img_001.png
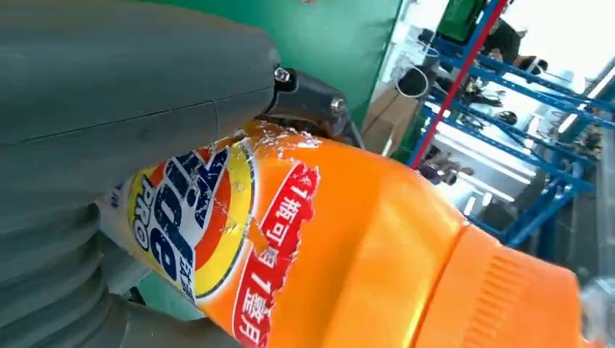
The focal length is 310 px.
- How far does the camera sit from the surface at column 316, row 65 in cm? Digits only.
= 59.7
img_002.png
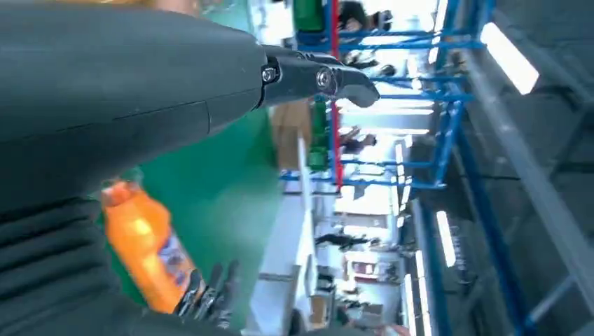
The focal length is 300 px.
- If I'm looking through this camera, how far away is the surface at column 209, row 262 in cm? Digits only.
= 69.7
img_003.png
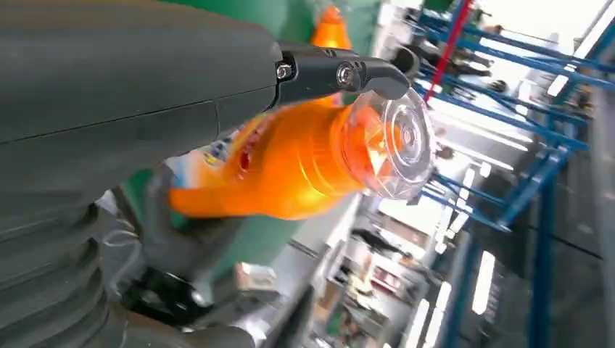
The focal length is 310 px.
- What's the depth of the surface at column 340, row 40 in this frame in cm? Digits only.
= 54.7
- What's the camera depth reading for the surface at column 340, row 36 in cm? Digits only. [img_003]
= 54.4
